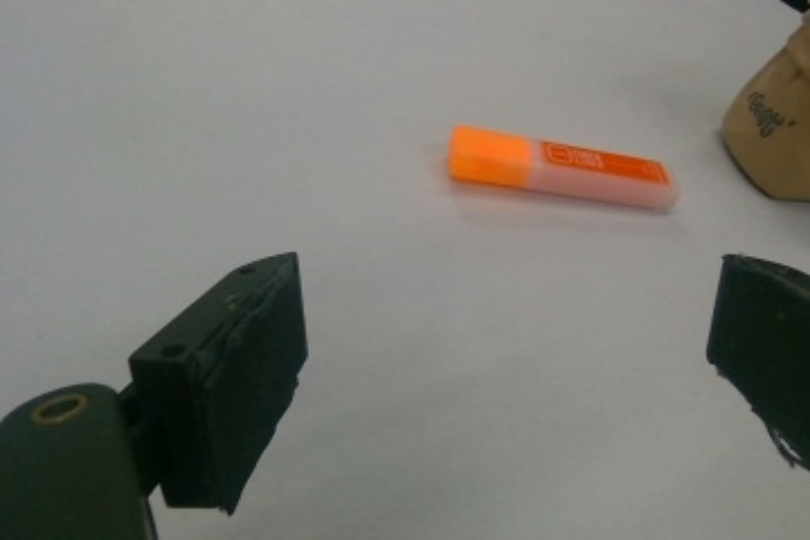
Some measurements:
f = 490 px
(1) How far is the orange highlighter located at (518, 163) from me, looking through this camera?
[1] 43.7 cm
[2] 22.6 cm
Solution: [2] 22.6 cm
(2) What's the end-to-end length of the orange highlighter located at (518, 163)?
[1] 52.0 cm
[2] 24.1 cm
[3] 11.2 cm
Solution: [3] 11.2 cm
